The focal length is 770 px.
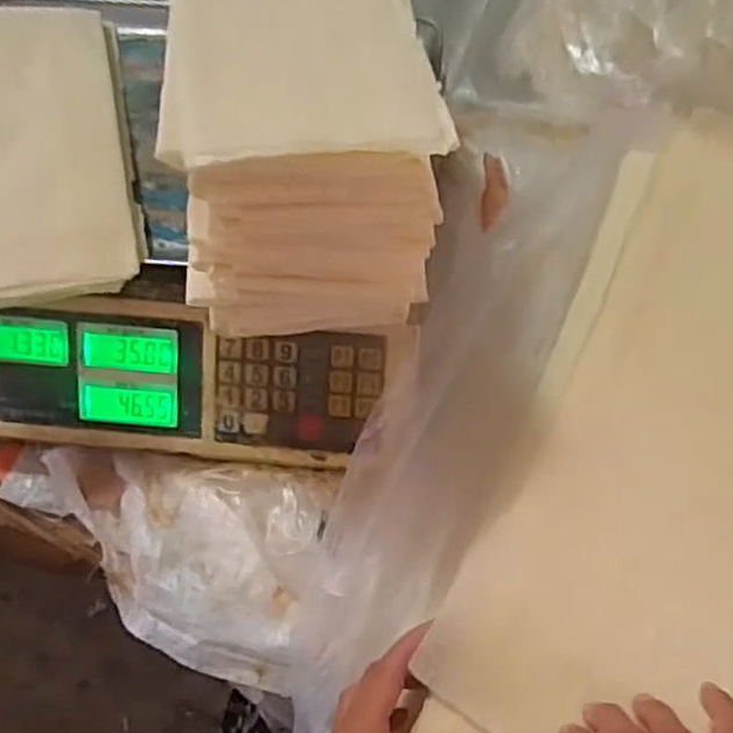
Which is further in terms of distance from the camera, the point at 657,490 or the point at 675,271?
the point at 675,271

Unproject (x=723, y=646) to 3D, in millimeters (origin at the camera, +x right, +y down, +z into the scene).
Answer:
(193, 151, 394)

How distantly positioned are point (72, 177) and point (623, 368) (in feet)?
1.153

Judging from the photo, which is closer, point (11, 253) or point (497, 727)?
point (497, 727)

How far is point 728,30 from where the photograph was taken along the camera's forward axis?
60.2 cm

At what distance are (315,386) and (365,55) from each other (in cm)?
19.6

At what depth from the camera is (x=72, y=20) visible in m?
0.554

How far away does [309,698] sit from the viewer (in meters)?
0.439

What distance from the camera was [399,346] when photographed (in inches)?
19.03

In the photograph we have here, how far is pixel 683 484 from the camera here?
1.452ft

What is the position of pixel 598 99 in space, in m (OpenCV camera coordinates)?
(0.202, -0.227, 0.682)

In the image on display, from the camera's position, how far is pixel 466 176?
2.032 feet

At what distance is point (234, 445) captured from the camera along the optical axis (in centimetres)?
50.1

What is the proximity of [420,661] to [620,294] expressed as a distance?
266 millimetres

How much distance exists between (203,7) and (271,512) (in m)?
0.284

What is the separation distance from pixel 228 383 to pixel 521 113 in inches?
13.74

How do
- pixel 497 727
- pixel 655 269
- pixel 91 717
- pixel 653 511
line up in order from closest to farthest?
1. pixel 497 727
2. pixel 653 511
3. pixel 655 269
4. pixel 91 717

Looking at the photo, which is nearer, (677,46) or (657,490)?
(657,490)

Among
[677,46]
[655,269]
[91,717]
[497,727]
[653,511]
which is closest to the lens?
[497,727]

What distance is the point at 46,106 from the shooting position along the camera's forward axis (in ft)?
1.662

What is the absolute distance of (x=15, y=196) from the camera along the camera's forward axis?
467 mm

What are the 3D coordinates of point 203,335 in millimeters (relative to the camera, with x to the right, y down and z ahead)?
(-99, -17, 490)

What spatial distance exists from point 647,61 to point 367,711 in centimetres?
57.0
